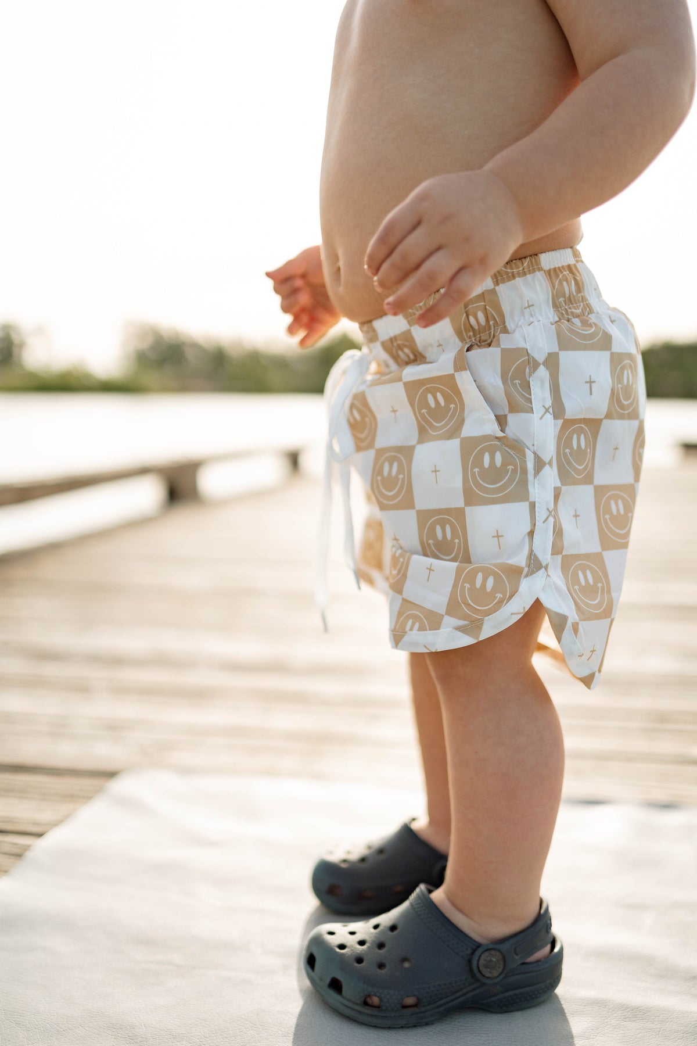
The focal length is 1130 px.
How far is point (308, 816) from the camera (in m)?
0.92
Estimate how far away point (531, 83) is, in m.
0.65
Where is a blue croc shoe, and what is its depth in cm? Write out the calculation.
Pixel: (427, 967)
Edge pixels: (304, 967), (561, 962)
Size in pixels = sqrt((561 - 304)**2 + (967 - 962)**2) = 257 px
True size ~ 15.2 cm
Depth = focal length * true size / size in pixels = 1130 * 15.2 / 257 = 66.8 cm
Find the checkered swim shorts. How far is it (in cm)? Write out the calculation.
Pixel: (494, 461)
Edge pixels: (475, 640), (516, 261)
Size in pixels = sqrt((516 - 475)**2 + (640 - 261)**2) = 381 px
True size ~ 22.1 cm
Depth = focal length * true size / size in pixels = 1130 * 22.1 / 381 = 65.5 cm
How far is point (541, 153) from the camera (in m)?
0.59
